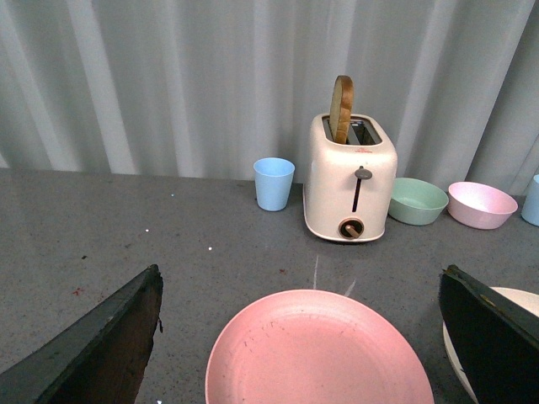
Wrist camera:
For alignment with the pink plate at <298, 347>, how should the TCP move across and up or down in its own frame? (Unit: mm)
Right by 27 mm, down by 278 mm.
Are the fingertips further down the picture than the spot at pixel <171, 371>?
No.
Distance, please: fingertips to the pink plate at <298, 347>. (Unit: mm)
336 mm.
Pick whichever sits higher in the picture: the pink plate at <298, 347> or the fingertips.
The fingertips.
